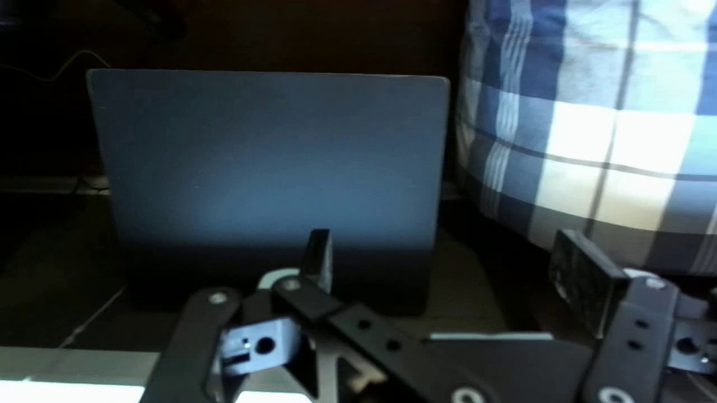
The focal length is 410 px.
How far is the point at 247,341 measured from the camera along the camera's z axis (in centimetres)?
11.2

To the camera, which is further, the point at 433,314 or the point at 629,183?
the point at 433,314

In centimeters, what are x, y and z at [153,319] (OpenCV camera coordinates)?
(-32.0, 17.9, 63.0)

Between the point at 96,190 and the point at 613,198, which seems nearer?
the point at 613,198

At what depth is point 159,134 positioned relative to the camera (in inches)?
21.29

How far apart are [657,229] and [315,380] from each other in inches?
24.34

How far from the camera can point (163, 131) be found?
539 millimetres

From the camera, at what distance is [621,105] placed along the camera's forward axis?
0.52m

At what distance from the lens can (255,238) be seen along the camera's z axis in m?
0.60

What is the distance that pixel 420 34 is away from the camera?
3.397 feet

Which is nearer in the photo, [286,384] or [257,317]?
[257,317]

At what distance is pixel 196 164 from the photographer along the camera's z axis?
558 mm

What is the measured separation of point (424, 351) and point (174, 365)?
5.2cm

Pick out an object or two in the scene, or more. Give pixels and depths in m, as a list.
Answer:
- dark desk [52,268]: 0.732 m

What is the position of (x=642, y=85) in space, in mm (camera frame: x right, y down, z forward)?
(342, -143, 501)

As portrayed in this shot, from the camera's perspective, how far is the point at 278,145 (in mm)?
543

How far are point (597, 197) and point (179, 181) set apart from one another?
0.58 m

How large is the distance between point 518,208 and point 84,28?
1.14m
